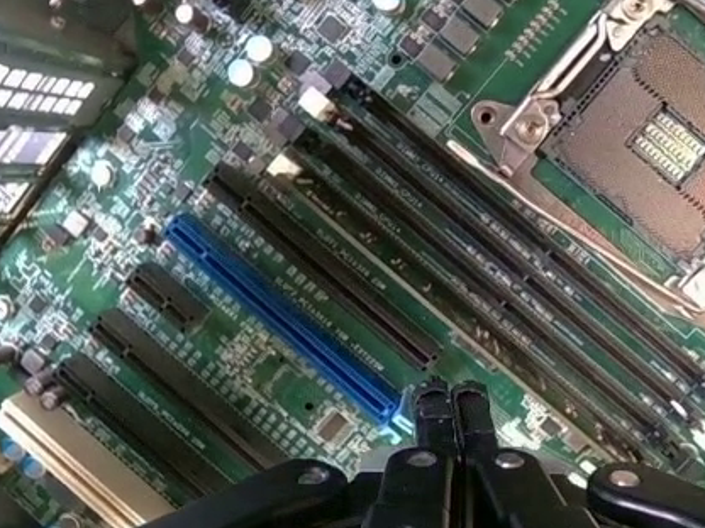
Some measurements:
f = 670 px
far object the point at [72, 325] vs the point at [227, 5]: The point at [72, 325]
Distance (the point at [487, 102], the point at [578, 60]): 1 in
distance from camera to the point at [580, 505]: 4 in
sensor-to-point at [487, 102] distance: 8 in
